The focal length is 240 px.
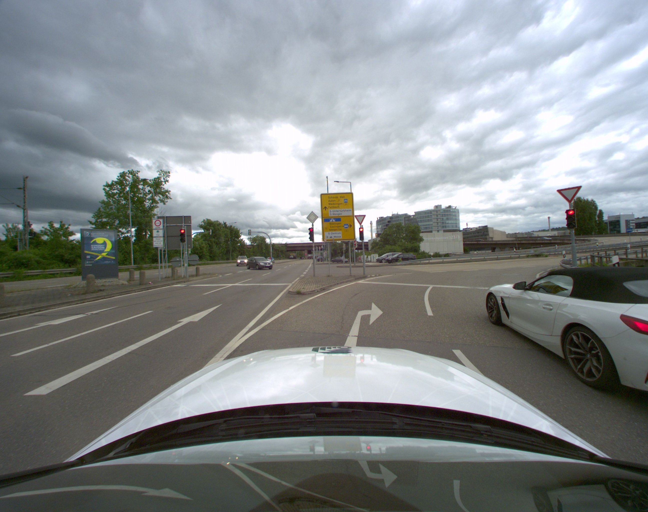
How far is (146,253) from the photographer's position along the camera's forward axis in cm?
3364

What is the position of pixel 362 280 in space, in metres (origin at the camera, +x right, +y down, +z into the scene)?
(1.92, 1.45, 13.86)

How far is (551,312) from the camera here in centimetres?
335

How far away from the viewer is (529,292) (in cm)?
404

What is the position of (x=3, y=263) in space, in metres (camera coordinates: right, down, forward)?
(-24.14, 0.63, 17.99)

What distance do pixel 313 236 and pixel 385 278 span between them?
5422mm

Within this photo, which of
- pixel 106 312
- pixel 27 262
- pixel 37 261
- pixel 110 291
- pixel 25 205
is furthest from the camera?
pixel 25 205

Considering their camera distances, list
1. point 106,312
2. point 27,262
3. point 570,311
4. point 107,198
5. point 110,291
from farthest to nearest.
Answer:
point 107,198 → point 27,262 → point 110,291 → point 106,312 → point 570,311

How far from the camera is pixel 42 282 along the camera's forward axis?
54.2 ft

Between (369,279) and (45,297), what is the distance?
46.0ft

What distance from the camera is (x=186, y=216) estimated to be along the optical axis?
17.4 meters

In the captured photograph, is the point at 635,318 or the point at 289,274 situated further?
the point at 289,274

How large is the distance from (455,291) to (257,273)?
16937 millimetres

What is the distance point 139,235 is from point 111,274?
2624 cm

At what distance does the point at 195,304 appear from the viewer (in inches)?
313

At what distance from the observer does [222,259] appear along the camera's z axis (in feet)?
207

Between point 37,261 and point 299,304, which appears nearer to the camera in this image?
point 299,304

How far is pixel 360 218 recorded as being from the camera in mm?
17343

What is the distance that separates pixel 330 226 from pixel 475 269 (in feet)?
42.2

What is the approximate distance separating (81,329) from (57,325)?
1.06 m

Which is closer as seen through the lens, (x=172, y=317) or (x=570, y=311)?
(x=570, y=311)

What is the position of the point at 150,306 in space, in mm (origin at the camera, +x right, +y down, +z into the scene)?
(-5709, 1650, 7773)

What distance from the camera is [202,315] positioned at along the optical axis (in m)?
6.40
